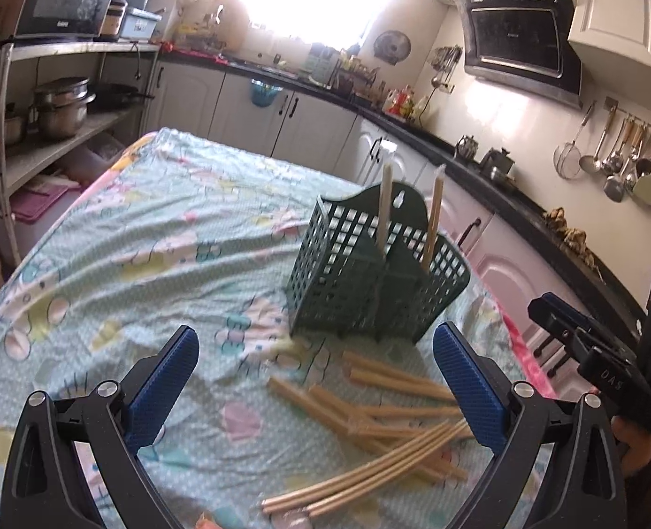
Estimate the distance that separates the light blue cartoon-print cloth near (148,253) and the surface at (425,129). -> 202.8 cm.
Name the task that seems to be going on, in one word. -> Sorting
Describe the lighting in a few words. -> Bright, with an overexposed window at the top
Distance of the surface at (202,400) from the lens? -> 19.6 cm.
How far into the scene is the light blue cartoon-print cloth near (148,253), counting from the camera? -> 28.3 cm.
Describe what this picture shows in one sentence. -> A gripper with two blue-padded fingers faces a dark green slotted caddy and a scatter of wooden chopsticks on a cartoon-print cloth, with kitchen cabinets and a dark countertop behind.
